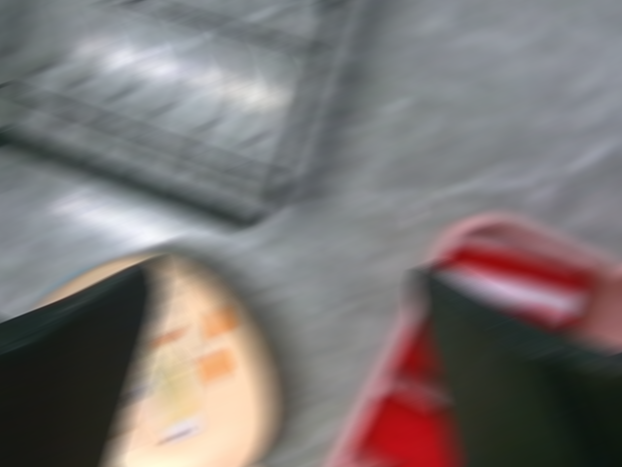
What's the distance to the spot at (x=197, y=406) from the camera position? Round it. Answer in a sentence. Along the camera's viewing axis, the spot at (x=197, y=406) is 36 cm out.
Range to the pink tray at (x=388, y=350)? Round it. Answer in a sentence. The distance from the camera to the pink tray at (x=388, y=350) comes out to 27 cm.
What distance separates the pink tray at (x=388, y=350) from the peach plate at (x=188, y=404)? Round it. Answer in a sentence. The straight-line distance between the pink tray at (x=388, y=350) and the peach plate at (x=188, y=404) is 18 cm.
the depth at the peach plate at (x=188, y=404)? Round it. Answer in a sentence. Along the camera's viewing axis, the peach plate at (x=188, y=404) is 36 cm out.
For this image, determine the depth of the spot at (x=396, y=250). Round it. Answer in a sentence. Measured from the camera, the spot at (x=396, y=250) is 34 cm away.
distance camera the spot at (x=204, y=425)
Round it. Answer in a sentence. The camera is separated from the spot at (x=204, y=425) by 36 cm.
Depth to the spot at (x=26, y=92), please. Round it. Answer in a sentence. The depth of the spot at (x=26, y=92) is 36 cm.
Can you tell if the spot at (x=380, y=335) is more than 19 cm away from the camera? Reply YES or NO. YES
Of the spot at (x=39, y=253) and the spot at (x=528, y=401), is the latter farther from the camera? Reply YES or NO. NO
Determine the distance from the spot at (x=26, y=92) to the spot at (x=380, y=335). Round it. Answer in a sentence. The spot at (x=26, y=92) and the spot at (x=380, y=335) sit about 35 cm from each other.
